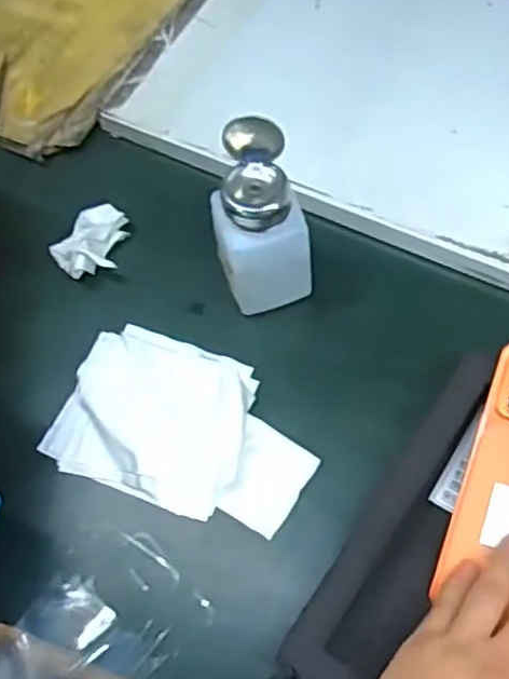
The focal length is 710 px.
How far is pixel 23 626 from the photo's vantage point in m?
0.40

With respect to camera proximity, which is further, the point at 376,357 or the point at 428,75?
the point at 428,75

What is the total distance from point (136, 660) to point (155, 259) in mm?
260

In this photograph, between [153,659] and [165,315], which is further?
[165,315]

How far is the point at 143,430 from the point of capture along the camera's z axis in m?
0.44

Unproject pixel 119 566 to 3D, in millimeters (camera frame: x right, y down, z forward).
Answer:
(-79, 133, 412)

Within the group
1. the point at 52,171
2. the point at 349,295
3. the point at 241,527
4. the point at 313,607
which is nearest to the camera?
the point at 313,607

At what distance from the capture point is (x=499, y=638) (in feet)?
1.09

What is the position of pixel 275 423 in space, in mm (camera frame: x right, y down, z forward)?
(13, 54, 447)

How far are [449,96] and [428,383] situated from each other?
0.733 ft

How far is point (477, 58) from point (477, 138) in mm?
70

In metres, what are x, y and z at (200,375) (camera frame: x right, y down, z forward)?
(-0.035, 0.023, 0.459)

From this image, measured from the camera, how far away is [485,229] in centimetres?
47.3

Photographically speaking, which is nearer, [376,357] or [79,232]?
[376,357]

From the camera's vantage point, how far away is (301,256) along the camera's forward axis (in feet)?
1.44

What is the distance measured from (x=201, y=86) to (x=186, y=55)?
0.112ft

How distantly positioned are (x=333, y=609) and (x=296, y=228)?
0.709 feet

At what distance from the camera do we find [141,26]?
57.0 centimetres

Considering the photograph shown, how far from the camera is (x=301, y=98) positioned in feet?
1.74

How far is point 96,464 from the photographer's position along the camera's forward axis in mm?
438

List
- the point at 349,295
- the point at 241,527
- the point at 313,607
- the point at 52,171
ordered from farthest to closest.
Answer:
the point at 52,171, the point at 349,295, the point at 241,527, the point at 313,607

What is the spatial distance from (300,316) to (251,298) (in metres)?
0.04

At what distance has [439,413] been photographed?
0.42 m
